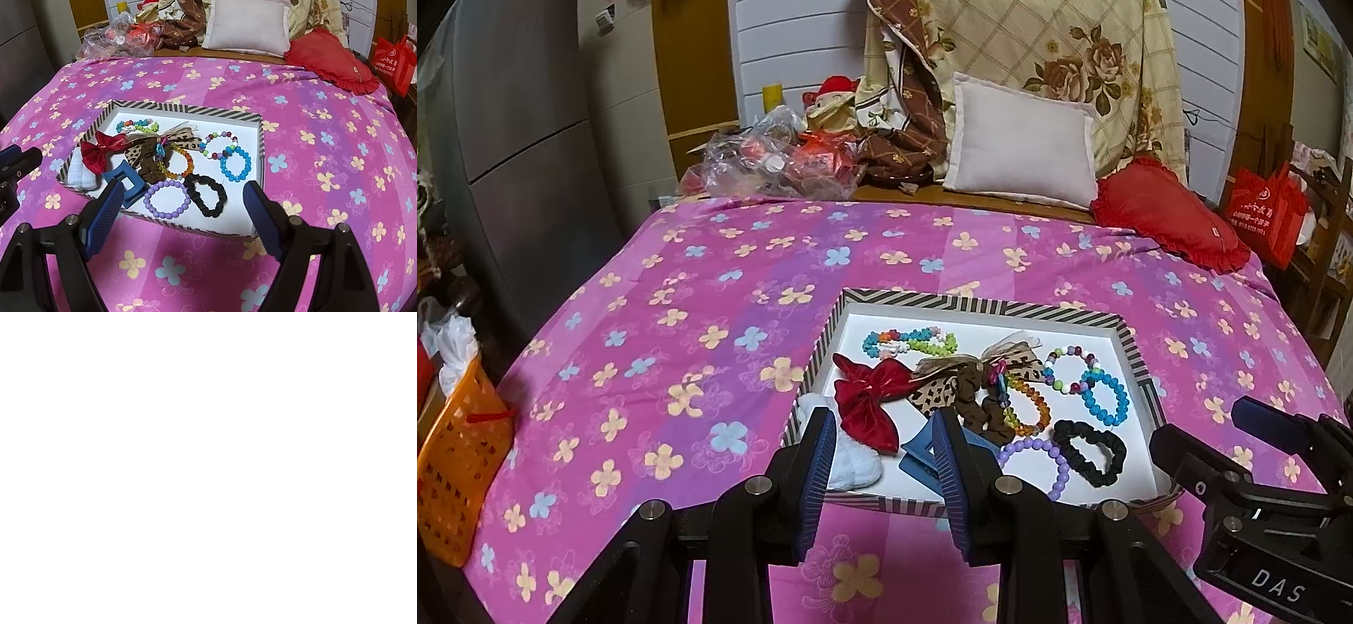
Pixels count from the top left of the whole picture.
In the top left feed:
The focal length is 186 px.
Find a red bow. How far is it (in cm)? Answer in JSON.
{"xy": [97, 151], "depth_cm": 30.5}
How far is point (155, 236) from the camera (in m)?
0.227
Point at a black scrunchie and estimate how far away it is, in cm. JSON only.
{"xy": [220, 195], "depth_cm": 23.8}
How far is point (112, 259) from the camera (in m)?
0.202
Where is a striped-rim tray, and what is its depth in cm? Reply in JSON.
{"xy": [190, 109], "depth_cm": 36.8}
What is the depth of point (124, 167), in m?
0.285
